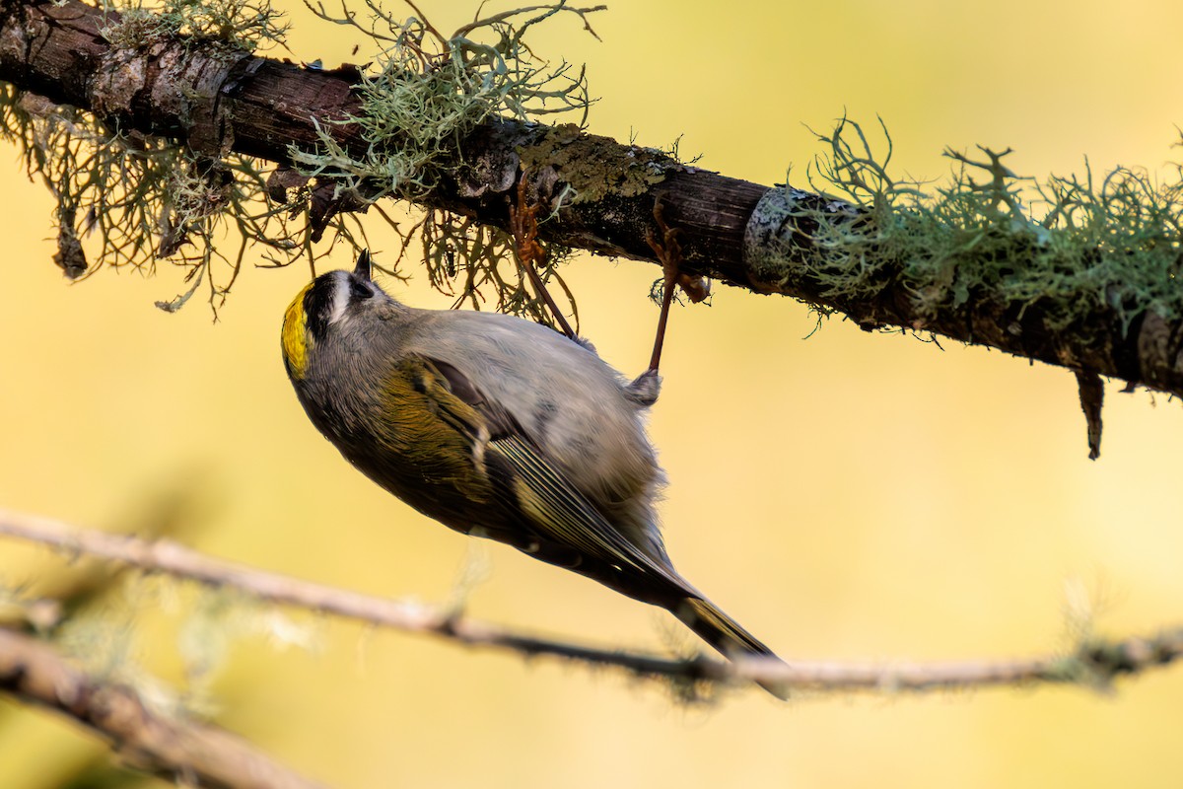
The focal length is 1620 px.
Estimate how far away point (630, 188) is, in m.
0.20
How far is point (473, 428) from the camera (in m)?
0.22
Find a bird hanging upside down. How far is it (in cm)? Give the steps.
Pixel: (495, 437)
Edges: (292, 302), (782, 692)
Size in pixels = sqrt((782 - 292)^2 + (692 - 302)^2) = 626 px
Actual size ≈ 8.8 cm
Distance = focal length * actual size / size in pixels = 1620 * 8.8 / 626 = 22.8 cm
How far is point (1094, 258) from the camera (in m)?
0.17
